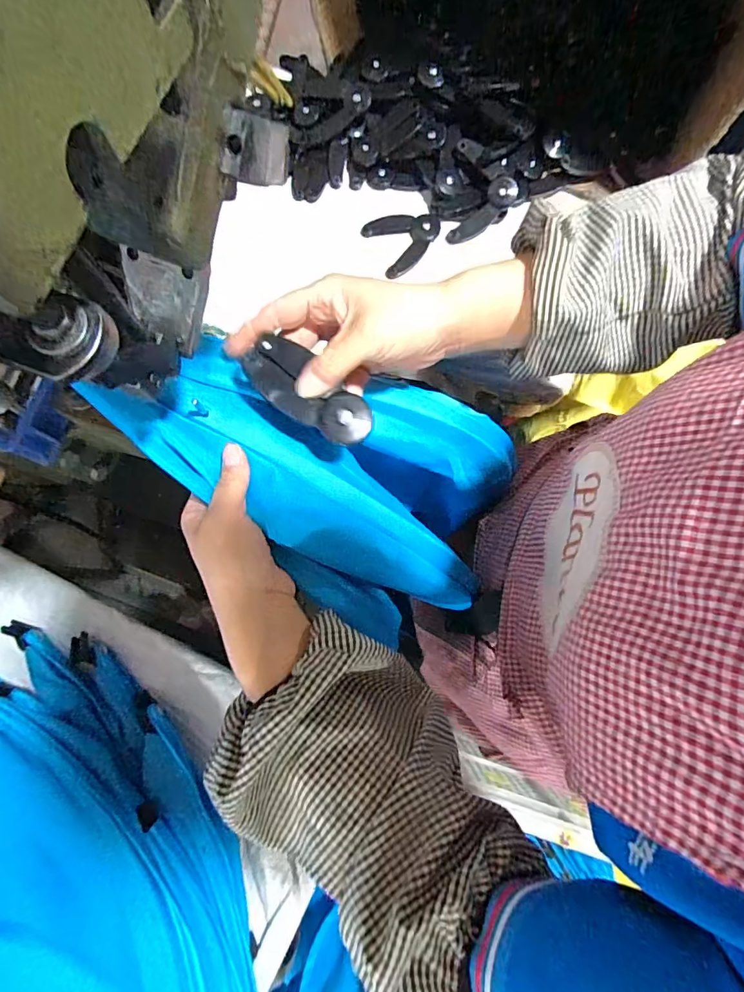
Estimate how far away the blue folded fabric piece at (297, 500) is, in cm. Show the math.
Edges: (77, 383), (470, 609)
Real size ~ 34.0 cm
Apparent size = sqrt((470 - 77)**2 + (609 - 383)**2) = 453 px
Focal length ~ 470 px
Depth = focal length * real size / apparent size = 470 * 34.0 / 453 = 35.3 cm
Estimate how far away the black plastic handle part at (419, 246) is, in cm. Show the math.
Edges: (360, 234), (440, 222)
Real size ~ 9.8 cm
Apparent size = sqrt((440 - 360)**2 + (234 - 222)**2) = 81 px
Depth = focal length * real size / apparent size = 470 * 9.8 / 81 = 56.9 cm
